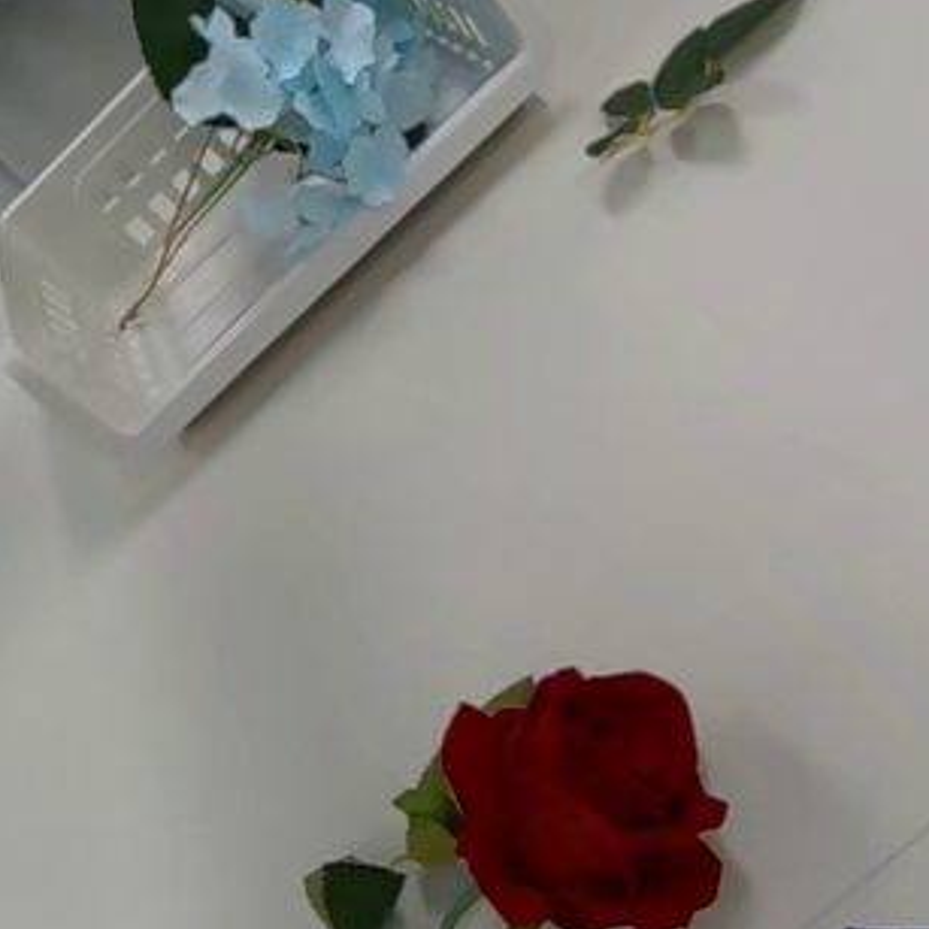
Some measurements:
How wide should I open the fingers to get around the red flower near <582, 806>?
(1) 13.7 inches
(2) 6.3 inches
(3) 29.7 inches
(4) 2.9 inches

(4)

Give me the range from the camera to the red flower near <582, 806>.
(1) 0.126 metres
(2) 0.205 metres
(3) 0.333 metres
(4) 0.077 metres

(3)

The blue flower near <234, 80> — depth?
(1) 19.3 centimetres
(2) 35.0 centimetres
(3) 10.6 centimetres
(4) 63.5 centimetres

(4)

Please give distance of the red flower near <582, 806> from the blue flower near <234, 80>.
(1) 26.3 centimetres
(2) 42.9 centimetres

(2)

